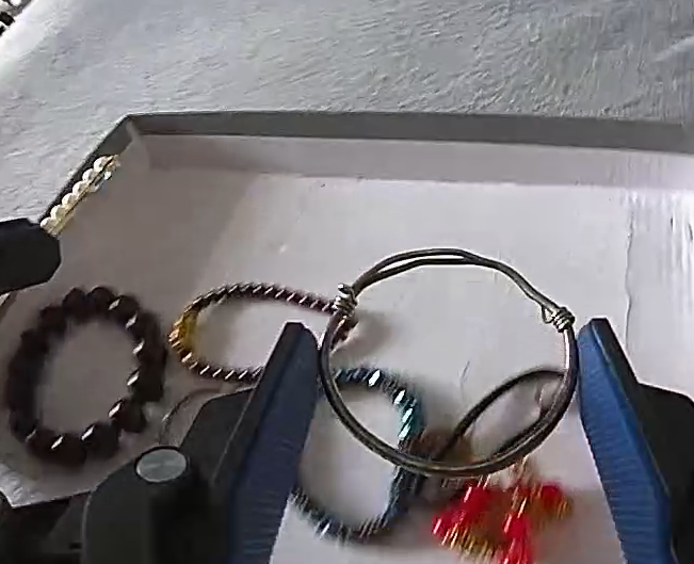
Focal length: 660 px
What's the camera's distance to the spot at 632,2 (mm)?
351 millimetres.
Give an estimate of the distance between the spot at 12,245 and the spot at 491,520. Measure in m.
0.163 metres.
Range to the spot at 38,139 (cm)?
40.0 centimetres.
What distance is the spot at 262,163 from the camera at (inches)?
12.4 inches.
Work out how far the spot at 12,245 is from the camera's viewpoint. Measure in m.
0.185 metres.
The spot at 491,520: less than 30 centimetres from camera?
Yes.
